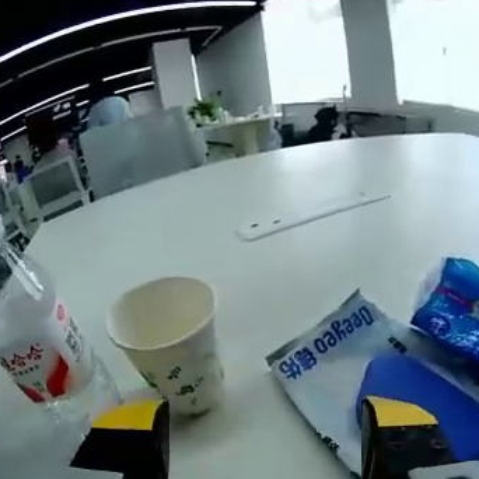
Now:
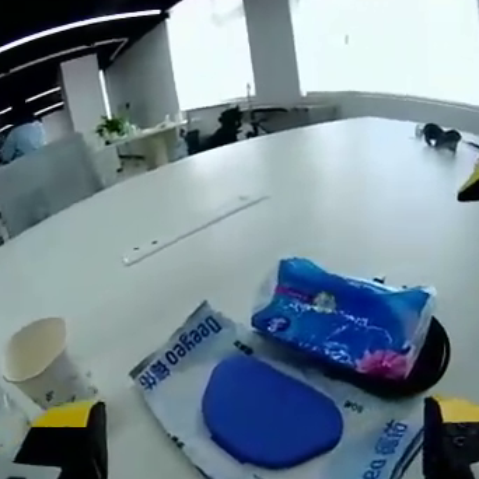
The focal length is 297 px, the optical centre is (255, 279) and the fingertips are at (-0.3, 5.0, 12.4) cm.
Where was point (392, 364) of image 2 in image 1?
out of view
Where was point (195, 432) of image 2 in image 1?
[348, 432]
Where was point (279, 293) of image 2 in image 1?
[438, 293]
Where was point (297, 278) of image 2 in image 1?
[459, 279]
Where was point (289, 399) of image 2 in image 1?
[447, 403]
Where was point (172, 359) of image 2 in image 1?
[321, 347]
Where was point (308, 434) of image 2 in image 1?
[463, 441]
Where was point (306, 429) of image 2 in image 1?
[461, 435]
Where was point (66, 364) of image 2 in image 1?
[210, 337]
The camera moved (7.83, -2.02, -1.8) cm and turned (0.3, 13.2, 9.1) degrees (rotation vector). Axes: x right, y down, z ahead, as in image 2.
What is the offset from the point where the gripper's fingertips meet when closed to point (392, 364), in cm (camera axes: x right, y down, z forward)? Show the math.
In image 1: out of view, so can't triangulate
Depth: about 17.9 cm
Right of the camera: about 9.2 cm
Down from the camera: about 5.7 cm
From the fingertips = (right, down, depth) - fingertips = (9.2, 5.7, 17.9) - (-0.3, 5.0, 12.4) = (9.5, 0.7, 5.5) cm
Would closing now pinch that exact spot? no
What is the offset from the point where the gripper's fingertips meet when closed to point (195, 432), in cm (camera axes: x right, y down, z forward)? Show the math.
In image 1: (348, 432)
Lens distortion: too large to triangulate
Depth: about 19.0 cm
Right of the camera: about -4.3 cm
Down from the camera: about 11.0 cm
From the fingertips = (right, down, depth) - fingertips = (-4.3, 11.0, 19.0) - (-0.3, 5.0, 12.4) = (-4.0, 6.0, 6.6) cm
Would closing now pinch that exact spot? no
